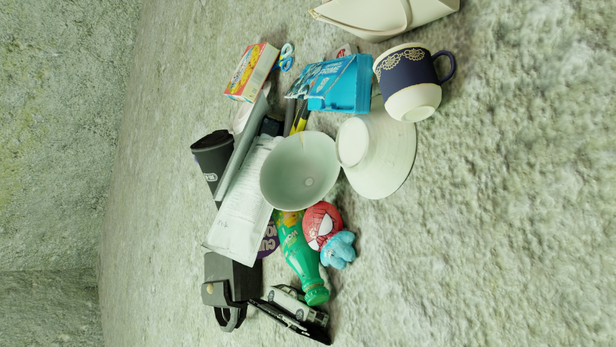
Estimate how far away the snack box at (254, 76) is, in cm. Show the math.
Opposite edges: (266, 42), (237, 100)
True size ≈ 15.9 cm
Size in the image = √((266 - 237)² + (100 - 42)²) = 65 px
Focal length ≈ 440 px
Distance = focal length × true size / size in the image = 440 × 15.9 / 65 = 107.6 cm
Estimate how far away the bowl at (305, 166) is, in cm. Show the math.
Opposite edges: (260, 170), (340, 170)
True size ≈ 15.4 cm
Size in the image = 340 - 260 = 80 px
Distance = focal length × true size / size in the image = 440 × 15.4 / 80 = 84.7 cm
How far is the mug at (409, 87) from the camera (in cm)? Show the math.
Opposite edges: (372, 68), (455, 68)
True size ≈ 11.8 cm
Size in the image = 455 - 372 = 83 px
Distance = focal length × true size / size in the image = 440 × 11.8 / 83 = 62.6 cm
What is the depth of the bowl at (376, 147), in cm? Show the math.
Opposite edges: (415, 123), (357, 193)
True size ≈ 14.8 cm
Size in the image = √((415 - 357)² + (193 - 123)²) = 91 px
Distance = focal length × true size / size in the image = 440 × 14.8 / 91 = 71.6 cm
